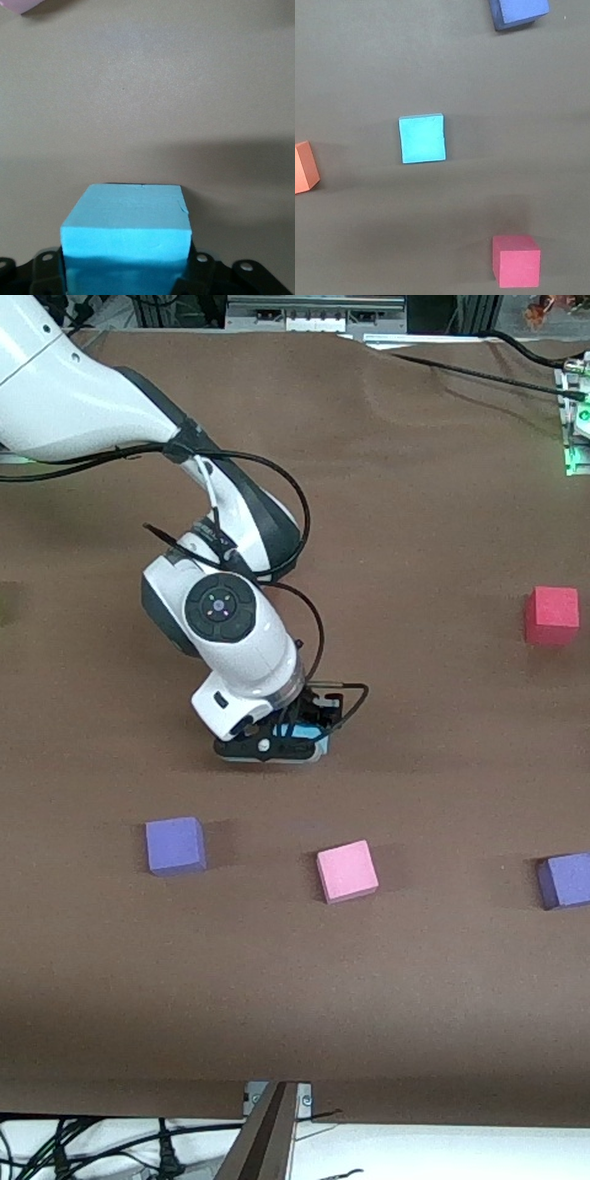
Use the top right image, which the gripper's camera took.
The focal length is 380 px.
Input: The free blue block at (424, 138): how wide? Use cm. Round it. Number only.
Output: 6
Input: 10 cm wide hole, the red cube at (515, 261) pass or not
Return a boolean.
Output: True
